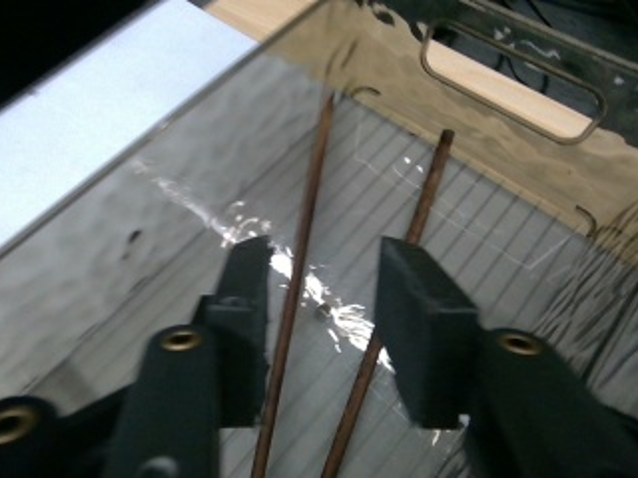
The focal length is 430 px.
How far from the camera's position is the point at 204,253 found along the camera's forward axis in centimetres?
21.1

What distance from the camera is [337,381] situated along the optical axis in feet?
0.605

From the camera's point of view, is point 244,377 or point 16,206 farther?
point 16,206

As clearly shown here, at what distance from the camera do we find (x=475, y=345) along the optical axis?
0.074 metres

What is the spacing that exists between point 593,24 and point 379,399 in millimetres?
1500

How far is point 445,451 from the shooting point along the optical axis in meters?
0.173

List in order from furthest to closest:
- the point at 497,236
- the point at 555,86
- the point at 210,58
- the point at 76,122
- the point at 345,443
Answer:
1. the point at 210,58
2. the point at 76,122
3. the point at 497,236
4. the point at 555,86
5. the point at 345,443

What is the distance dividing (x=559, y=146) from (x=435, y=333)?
17.6cm

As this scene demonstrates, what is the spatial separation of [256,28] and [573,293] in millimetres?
253

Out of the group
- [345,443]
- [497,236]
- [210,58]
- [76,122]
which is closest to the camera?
[345,443]

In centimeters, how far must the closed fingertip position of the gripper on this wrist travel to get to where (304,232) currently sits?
10.5

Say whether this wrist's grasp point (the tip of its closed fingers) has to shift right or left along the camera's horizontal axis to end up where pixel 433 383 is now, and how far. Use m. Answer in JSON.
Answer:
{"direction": "right", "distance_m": 0.021}

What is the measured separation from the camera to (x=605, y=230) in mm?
214

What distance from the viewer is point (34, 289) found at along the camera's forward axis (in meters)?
0.150

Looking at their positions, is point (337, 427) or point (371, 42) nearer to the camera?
point (337, 427)

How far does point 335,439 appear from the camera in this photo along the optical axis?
174 mm

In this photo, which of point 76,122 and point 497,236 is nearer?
point 497,236

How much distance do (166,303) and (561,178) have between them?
7.81 inches

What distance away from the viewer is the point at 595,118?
19.2cm

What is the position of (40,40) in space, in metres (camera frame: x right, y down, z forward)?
(-0.199, -0.142, 0.291)

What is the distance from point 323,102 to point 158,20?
14.3 cm

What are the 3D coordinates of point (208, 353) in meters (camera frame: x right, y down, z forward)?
(-0.017, 0.017, 0.065)

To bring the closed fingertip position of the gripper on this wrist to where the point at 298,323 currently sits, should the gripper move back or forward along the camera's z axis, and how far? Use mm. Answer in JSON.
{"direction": "forward", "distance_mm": 83}

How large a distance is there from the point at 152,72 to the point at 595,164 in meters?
0.250

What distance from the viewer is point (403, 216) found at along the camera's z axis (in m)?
0.222

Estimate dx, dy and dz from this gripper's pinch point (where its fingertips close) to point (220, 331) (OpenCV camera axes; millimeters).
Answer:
(-15, 9, -41)

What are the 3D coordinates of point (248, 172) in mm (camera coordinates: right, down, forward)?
(-37, -34, 221)
